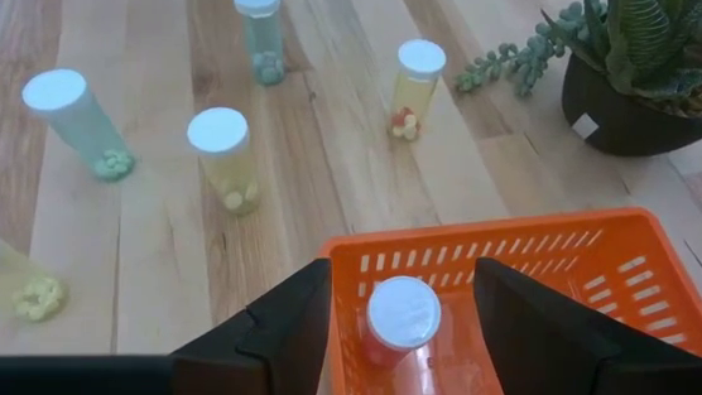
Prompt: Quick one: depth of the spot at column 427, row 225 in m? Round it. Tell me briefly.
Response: Estimated at 0.24 meters.

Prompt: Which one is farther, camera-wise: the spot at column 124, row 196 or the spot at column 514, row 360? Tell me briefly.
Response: Farther: the spot at column 124, row 196

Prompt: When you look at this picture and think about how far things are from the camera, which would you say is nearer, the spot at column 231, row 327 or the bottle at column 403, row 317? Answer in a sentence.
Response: It looks like the spot at column 231, row 327 is nearer.

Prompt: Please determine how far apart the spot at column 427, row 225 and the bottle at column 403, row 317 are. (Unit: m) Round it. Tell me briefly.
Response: About 0.10 meters apart.

